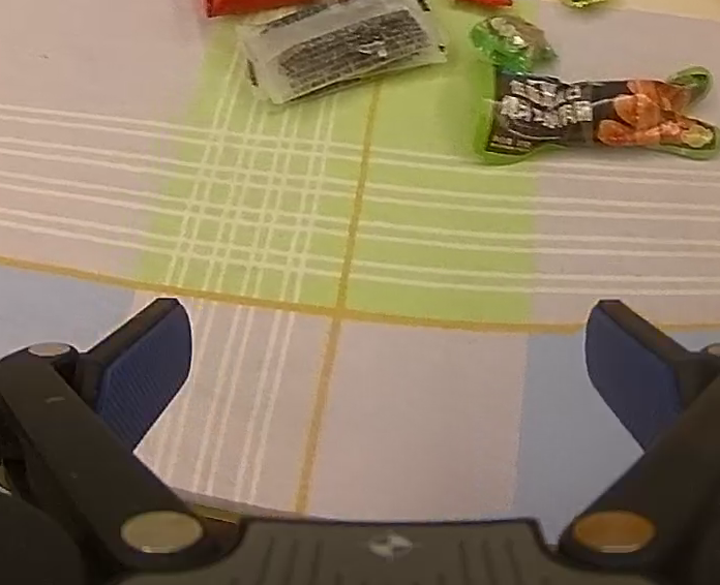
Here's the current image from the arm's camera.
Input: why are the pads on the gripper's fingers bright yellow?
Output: they're not yellow, they're dark blue
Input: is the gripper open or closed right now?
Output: it's wide open
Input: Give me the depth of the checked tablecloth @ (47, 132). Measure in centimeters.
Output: approximately 31.5 cm
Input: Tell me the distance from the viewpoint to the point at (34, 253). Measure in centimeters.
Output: approximately 29.2 cm
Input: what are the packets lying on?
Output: they're lying on a cloth with a pattern of coloured blocks and white and yellowish lines.
